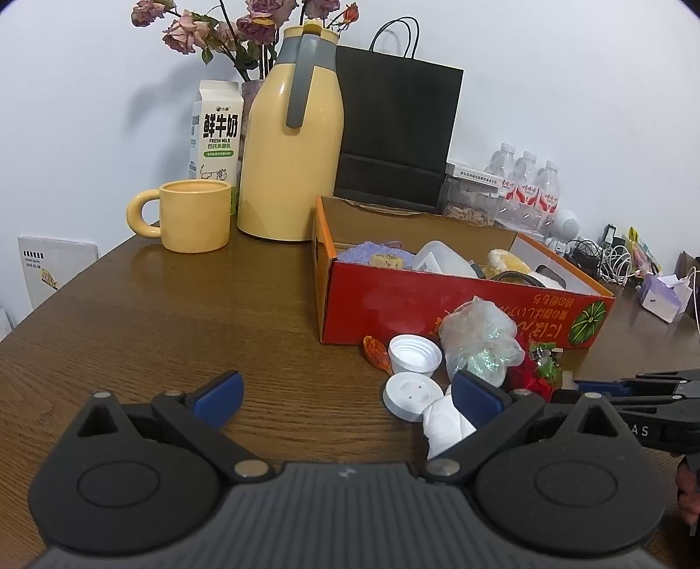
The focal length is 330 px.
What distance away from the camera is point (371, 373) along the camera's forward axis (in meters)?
0.231

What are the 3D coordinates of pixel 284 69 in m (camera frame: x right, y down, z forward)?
(-0.083, -0.293, 0.351)

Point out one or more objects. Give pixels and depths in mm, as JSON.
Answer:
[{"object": "yellow mug", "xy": [195, 215], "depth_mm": 344}, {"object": "black paper bag", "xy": [394, 131], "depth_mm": 510}, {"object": "yellow thermos jug", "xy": [293, 145], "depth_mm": 380}, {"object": "white cloth", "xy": [446, 425], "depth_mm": 173}, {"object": "milk carton", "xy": [217, 131], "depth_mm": 444}]

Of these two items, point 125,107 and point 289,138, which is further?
point 125,107

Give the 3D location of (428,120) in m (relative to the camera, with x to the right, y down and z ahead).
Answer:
(0.139, -0.295, 0.494)

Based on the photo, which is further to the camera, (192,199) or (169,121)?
(169,121)

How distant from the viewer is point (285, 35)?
34.4cm

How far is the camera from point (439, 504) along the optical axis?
48 millimetres

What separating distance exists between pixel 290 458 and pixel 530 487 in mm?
137

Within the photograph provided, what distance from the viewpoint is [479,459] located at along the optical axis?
0.203 ft

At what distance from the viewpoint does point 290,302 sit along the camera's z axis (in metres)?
0.302

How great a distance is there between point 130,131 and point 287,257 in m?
0.573

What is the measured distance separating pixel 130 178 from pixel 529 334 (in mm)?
837

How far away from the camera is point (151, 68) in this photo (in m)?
0.509

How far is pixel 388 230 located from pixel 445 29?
49.0 cm

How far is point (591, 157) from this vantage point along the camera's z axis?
0.610 m

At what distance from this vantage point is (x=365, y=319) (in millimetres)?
243

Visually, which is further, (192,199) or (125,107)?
(125,107)
